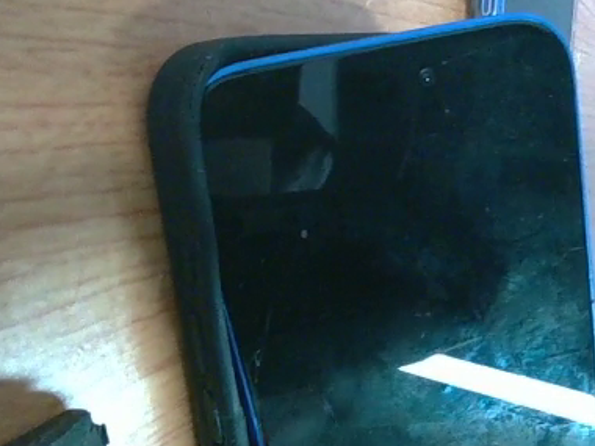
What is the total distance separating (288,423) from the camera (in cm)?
11.2

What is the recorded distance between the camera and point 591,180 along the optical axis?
0.32 m

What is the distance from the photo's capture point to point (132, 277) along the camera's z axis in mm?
105

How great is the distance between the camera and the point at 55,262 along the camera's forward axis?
3.71 inches

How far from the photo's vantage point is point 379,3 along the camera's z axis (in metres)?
0.15

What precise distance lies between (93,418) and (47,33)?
0.195 ft

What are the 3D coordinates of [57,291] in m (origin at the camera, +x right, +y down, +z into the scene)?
(-0.035, 0.010, 0.095)

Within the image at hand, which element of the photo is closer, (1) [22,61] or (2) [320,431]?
(1) [22,61]

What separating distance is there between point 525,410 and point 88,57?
10.3 centimetres

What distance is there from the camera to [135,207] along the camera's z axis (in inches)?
4.09

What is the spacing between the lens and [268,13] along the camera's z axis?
12.2 centimetres

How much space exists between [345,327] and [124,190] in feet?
0.15

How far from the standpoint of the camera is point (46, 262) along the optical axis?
0.09 metres

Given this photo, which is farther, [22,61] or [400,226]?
[400,226]

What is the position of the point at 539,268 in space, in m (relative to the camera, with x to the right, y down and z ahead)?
(0.047, 0.009, 0.115)

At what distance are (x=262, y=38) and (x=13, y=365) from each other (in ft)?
0.21

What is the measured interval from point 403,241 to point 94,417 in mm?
59

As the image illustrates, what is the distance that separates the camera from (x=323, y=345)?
0.11m

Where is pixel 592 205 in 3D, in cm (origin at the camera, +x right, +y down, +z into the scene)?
(16.8, -1.0, 33.2)

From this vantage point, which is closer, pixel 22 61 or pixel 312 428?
pixel 22 61

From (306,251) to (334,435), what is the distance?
0.04m
